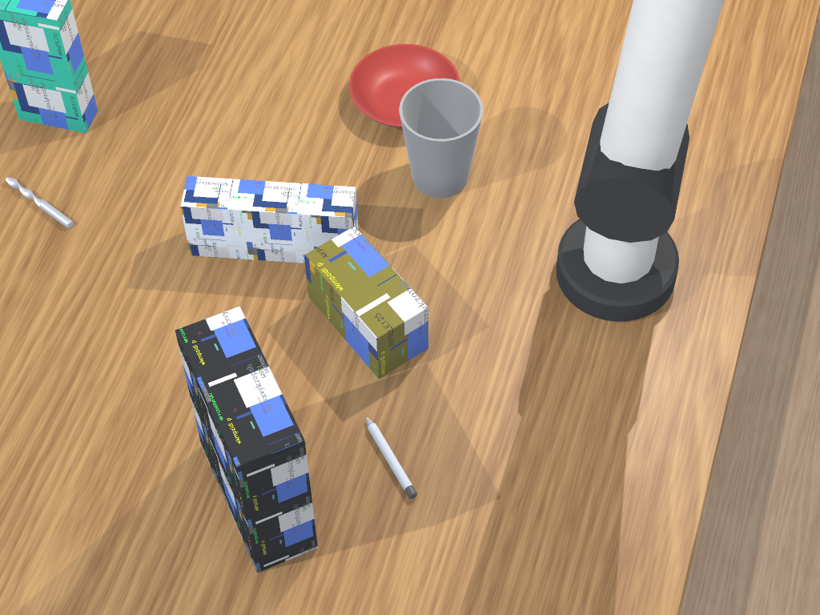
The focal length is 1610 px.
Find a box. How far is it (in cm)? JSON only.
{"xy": [263, 217], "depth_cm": 164.4}
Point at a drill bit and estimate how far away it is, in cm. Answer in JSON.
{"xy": [41, 203], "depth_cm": 174.1}
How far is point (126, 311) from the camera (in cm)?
167.0
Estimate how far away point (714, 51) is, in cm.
187.3
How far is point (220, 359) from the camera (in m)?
1.39
